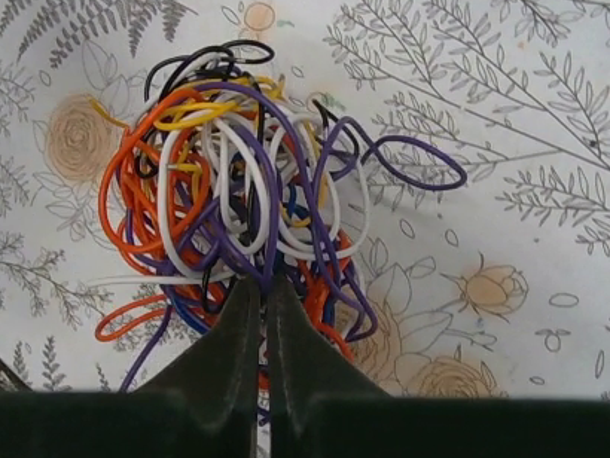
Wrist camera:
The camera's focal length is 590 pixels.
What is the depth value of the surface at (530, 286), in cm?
19
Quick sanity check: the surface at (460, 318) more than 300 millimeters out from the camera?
No
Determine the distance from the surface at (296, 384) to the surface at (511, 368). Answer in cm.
14
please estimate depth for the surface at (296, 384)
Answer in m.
0.08
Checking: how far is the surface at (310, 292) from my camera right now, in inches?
6
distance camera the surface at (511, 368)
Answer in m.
0.20
